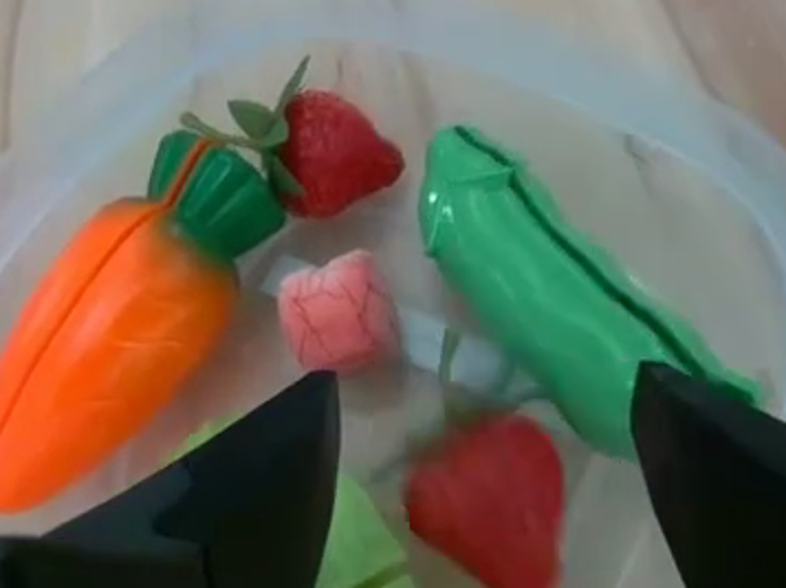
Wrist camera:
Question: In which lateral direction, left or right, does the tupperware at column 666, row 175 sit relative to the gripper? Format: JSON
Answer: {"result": "right"}

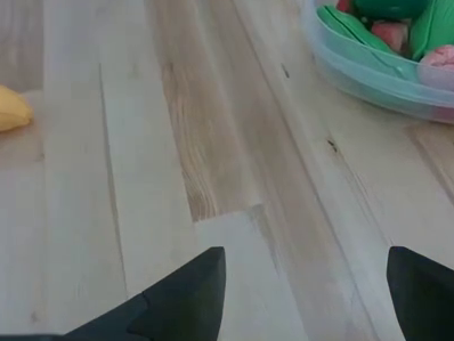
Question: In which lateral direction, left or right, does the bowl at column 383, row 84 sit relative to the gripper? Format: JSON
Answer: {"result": "right"}

